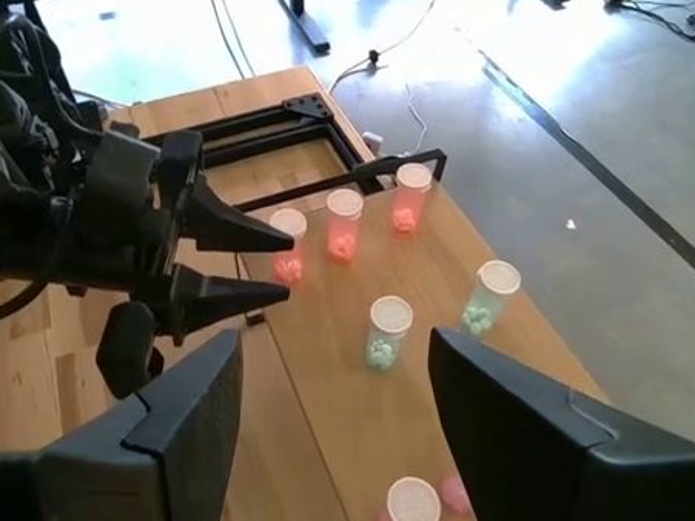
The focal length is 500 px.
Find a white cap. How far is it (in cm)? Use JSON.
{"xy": [412, 500], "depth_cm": 25.2}
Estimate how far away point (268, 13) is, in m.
2.697
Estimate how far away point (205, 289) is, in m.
0.294
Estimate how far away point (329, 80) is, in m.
2.315
